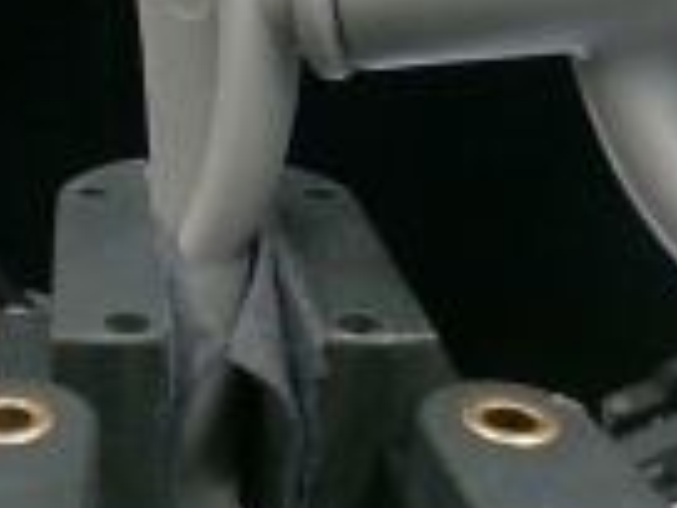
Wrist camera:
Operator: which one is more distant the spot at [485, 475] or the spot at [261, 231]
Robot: the spot at [261, 231]
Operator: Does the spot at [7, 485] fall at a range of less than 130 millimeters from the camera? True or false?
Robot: true
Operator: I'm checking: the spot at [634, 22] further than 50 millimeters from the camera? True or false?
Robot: true
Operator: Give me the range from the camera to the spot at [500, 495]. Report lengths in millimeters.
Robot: 72 millimeters
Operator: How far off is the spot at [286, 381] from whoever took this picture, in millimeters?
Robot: 92 millimeters
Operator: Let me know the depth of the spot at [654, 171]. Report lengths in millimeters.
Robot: 91 millimeters
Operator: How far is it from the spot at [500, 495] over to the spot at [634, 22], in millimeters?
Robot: 38 millimeters
